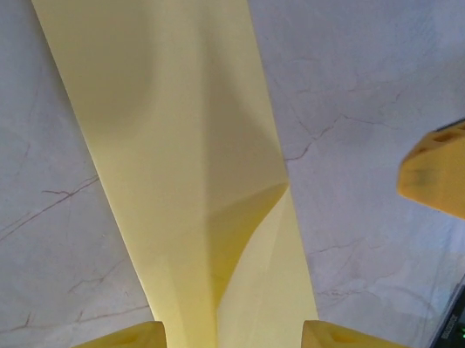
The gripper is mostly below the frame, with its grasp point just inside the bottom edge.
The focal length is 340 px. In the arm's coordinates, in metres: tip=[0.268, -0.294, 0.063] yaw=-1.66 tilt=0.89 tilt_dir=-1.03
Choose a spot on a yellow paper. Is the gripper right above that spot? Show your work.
Yellow paper: pixel (162, 78)
Going straight down, the gripper lands at: (148, 310)
Gap right in the image ≈ 0.003 m
Gap up in the image ≈ 0.085 m
Image right, in the arm's axes = (cos(yaw), sin(yaw)) = (cos(-1.66), sin(-1.66)) = (-0.089, -0.996)
Image up, in the arm's axes = (-sin(yaw), cos(yaw)) = (0.996, -0.089)
Move = gap right · image right + gap up · image up = 0.003 · (-0.089, -0.996) + 0.085 · (0.996, -0.089) = (0.084, -0.011) m
New position = tip + move = (0.268, -0.294) + (0.084, -0.011) = (0.352, -0.305) m
Distance to move = √(0.084² + (-0.011)²) = 0.085 m
Lined up (within 0.02 m)? 0.085 ≥ 0.02, so no
